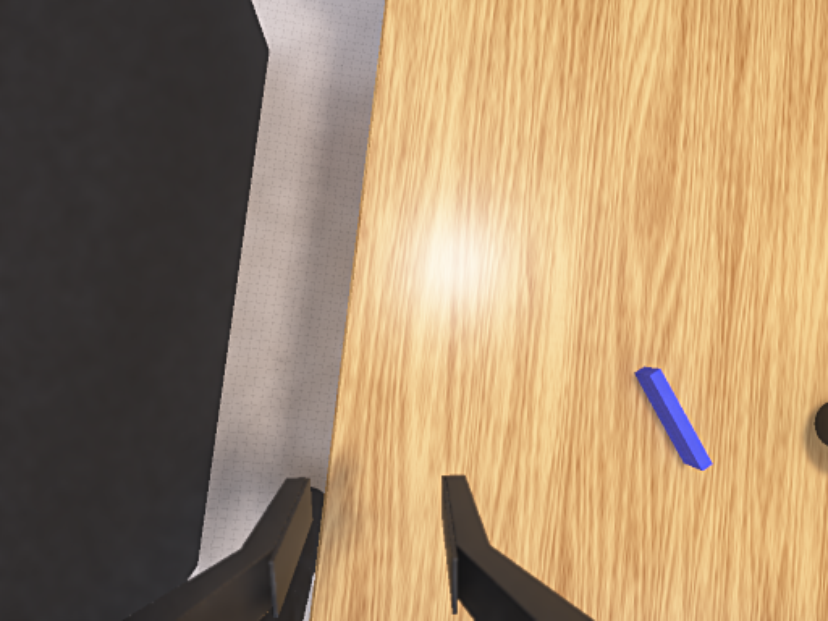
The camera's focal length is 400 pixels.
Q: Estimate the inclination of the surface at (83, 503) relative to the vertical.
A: Approx. 0 deg.
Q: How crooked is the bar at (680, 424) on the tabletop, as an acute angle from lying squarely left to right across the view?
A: Approx. 61 deg.
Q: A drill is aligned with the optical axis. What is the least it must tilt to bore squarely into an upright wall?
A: Approx. 83 deg.
